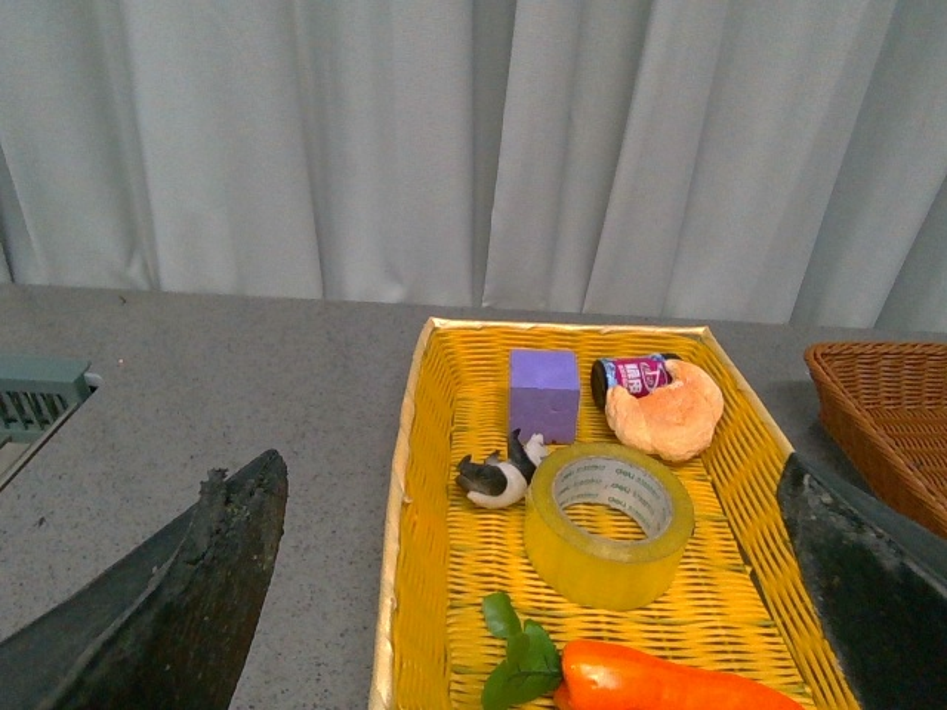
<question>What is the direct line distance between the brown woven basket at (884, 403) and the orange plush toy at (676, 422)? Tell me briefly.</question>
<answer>It comes to 26.3cm.</answer>
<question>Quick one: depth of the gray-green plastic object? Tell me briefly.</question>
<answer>It's 56.6cm away.</answer>
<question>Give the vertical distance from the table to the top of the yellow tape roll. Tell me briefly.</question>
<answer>Its top is 5.5cm up.</answer>
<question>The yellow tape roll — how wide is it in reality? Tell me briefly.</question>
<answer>About 10.2cm across.</answer>
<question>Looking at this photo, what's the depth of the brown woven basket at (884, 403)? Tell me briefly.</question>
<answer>57.5cm or so.</answer>
